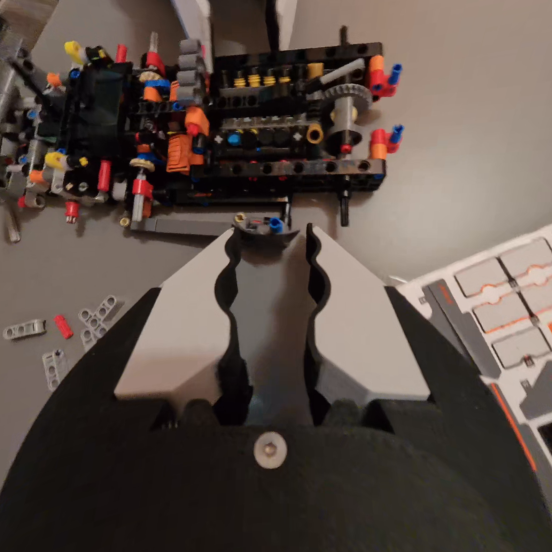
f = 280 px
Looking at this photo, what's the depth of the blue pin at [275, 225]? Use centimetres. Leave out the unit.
13.7
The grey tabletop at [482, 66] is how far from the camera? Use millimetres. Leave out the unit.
155
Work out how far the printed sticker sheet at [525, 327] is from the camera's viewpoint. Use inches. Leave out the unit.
5.6
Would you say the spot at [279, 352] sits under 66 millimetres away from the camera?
no
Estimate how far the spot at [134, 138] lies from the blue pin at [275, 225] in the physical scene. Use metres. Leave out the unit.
0.089
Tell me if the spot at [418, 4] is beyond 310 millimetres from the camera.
no
